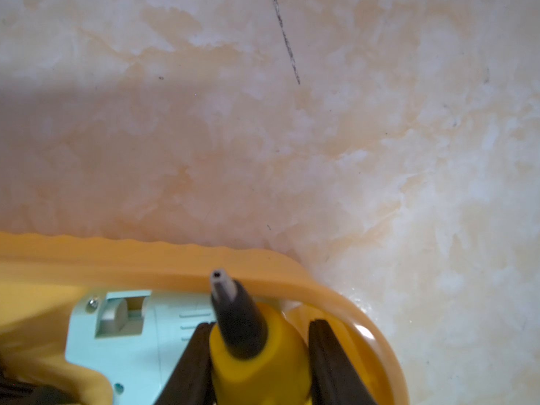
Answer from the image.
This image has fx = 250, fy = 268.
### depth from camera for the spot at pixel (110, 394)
~13.6 cm.

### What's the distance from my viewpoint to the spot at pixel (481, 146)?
~14.5 cm.

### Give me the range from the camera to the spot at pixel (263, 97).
~12.9 cm.

